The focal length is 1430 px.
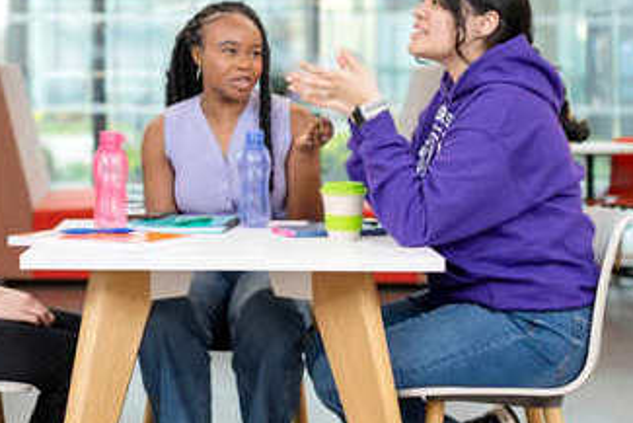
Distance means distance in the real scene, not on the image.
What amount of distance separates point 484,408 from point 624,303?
2.57 metres

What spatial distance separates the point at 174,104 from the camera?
365 centimetres

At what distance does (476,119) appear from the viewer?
2619mm

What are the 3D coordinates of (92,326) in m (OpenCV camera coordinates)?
(-0.39, 0.20, 2.47)

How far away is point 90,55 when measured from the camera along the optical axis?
10314 millimetres

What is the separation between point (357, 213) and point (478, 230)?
227 millimetres

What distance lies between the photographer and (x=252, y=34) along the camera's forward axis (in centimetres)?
339

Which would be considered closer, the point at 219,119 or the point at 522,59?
the point at 522,59

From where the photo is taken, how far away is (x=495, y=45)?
9.22 ft

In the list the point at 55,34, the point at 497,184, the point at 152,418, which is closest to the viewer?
the point at 497,184

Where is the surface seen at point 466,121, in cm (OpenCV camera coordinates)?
(27, -16, 263)

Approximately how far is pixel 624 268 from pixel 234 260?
603cm

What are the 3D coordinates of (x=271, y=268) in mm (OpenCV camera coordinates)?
(-71, 90, 2267)

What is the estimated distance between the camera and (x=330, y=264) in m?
2.31

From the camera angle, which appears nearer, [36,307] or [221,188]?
[36,307]

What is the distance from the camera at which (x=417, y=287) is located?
7.17 m

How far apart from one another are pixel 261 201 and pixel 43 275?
15.1 ft

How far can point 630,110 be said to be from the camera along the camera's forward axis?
10.5 m

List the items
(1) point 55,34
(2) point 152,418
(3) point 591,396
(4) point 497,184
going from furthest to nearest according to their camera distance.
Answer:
(1) point 55,34 → (3) point 591,396 → (2) point 152,418 → (4) point 497,184

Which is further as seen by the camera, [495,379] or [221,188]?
[221,188]

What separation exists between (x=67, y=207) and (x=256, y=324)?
14.3ft

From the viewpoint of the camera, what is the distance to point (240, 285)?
10.4ft

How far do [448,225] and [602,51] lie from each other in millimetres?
8204
